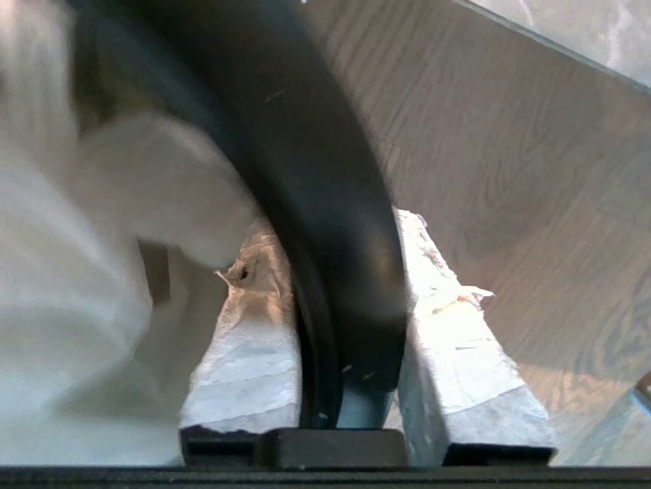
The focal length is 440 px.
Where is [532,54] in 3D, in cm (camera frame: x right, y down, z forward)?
(20.7, -19.0, 44.7)

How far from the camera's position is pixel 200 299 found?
18.45 inches

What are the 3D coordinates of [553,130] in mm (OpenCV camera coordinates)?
(238, -120, 471)

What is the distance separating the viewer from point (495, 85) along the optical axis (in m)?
0.45

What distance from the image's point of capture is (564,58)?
0.47 meters

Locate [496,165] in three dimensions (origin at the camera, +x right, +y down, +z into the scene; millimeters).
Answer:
(176, -82, 464)

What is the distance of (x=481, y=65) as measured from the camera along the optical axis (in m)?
0.43

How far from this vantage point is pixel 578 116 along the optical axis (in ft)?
1.56

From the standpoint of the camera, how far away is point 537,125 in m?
0.47

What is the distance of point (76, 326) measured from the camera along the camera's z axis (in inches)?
16.86

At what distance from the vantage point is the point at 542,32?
0.44 m

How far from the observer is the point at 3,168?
34.6 centimetres

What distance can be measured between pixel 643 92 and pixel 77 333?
669 mm
